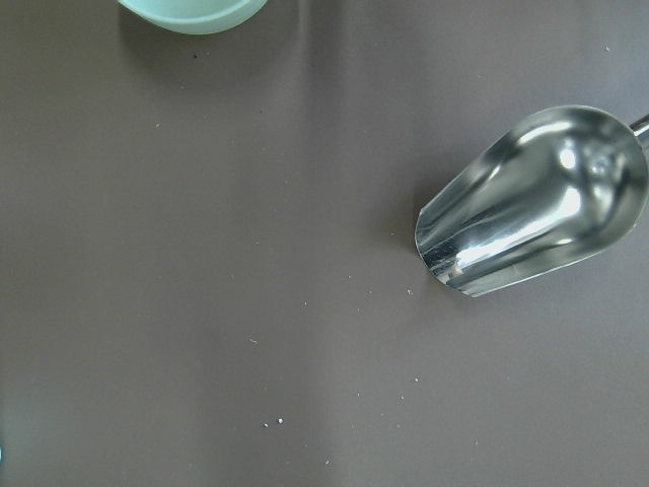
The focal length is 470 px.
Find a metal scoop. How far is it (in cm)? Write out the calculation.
Pixel: (555, 192)
Opposite edges: (512, 130), (566, 265)
Span in the image = sqrt((566 - 512)^2 + (265 - 130)^2) = 145 px
Actual span ≈ 9.7 cm
Depth = focal length * actual span / span in the image = 470 * 9.7 / 145 = 31.4 cm
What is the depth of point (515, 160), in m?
0.31
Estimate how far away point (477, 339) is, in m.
0.34
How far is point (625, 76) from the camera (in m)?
0.34
